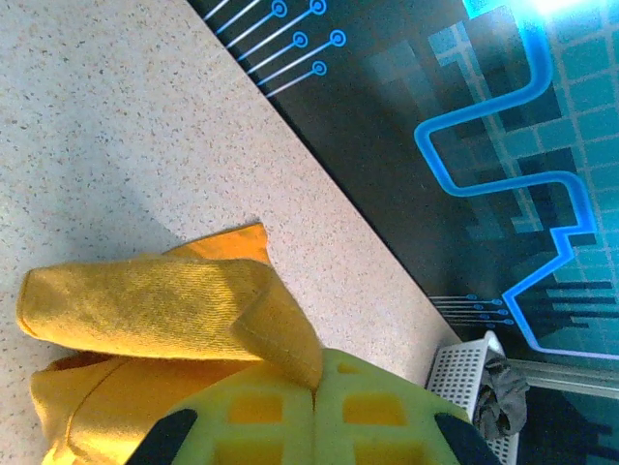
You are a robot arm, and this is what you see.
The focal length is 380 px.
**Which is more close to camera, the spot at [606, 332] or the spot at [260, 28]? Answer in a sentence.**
In the comparison between the spot at [606, 332] and the spot at [260, 28], the closer to the camera is the spot at [260, 28].

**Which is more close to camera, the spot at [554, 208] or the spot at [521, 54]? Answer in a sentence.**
In the comparison between the spot at [554, 208] and the spot at [521, 54], the closer to the camera is the spot at [521, 54].

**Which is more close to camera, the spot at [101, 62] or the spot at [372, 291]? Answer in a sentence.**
In the comparison between the spot at [101, 62] and the spot at [372, 291], the closer to the camera is the spot at [101, 62].

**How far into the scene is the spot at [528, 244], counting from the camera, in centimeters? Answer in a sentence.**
The image puts the spot at [528, 244] at a depth of 53.2 cm.

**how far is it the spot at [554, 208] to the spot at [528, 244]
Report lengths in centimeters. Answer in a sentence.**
The spot at [554, 208] and the spot at [528, 244] sit about 8.1 cm from each other.

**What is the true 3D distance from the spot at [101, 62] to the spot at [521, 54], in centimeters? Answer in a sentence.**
The distance separating the spot at [101, 62] and the spot at [521, 54] is roughly 37.8 cm.

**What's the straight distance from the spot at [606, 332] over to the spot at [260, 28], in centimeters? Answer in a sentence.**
The 3D distance between the spot at [606, 332] and the spot at [260, 28] comes to 71.7 cm.

